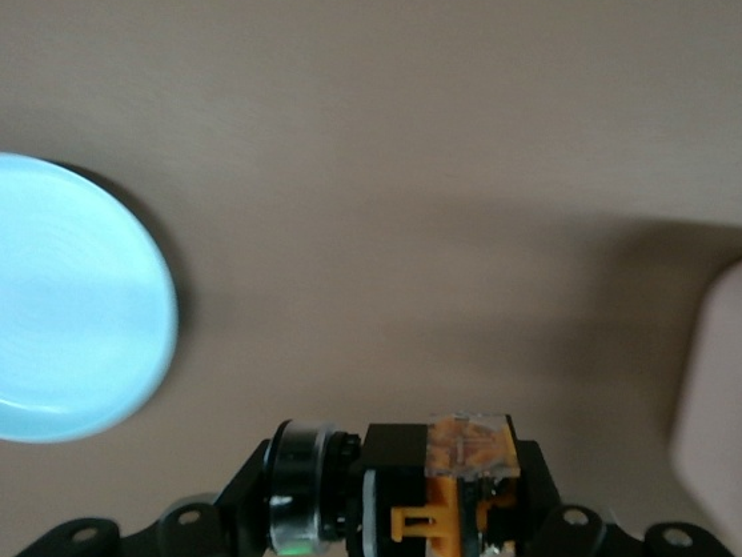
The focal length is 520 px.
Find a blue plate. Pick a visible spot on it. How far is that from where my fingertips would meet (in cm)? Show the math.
Where the fingertips would meet: pixel (398, 479), depth: about 16.4 cm
Blue plate: pixel (64, 297), depth: about 33.5 cm
Ahead = object depth - fingertip depth = 33.5 - 16.4 = 17.1 cm
Right of the fingertips: about -23.0 cm
Down from the fingertips: about -5.3 cm
Distance = sqrt(ahead^2 + right^2 + down^2) = sqrt(17.1^2 + (-23.0)^2 + (-5.3)^2) = 29.1 cm
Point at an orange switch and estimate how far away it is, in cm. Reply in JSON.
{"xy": [465, 453], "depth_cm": 13.2}
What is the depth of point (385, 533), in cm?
12.4
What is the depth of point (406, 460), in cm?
12.7
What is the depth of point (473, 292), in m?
0.367
